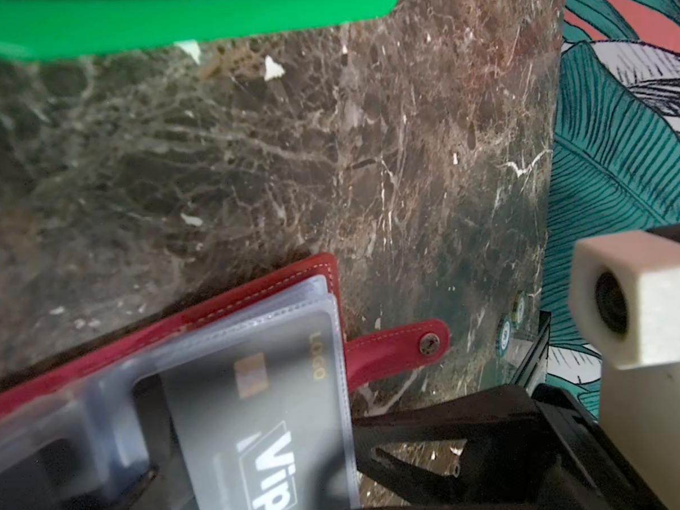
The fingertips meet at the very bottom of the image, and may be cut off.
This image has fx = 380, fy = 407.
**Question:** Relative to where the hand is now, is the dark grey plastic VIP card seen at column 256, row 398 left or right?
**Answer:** left

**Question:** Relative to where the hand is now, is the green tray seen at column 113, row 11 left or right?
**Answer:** left

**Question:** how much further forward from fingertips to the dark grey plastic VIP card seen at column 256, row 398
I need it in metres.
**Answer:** approximately 0.021m

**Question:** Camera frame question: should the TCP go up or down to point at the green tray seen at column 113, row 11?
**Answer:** up

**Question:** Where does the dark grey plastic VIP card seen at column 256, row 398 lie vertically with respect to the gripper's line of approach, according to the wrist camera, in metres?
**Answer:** 0.009m up

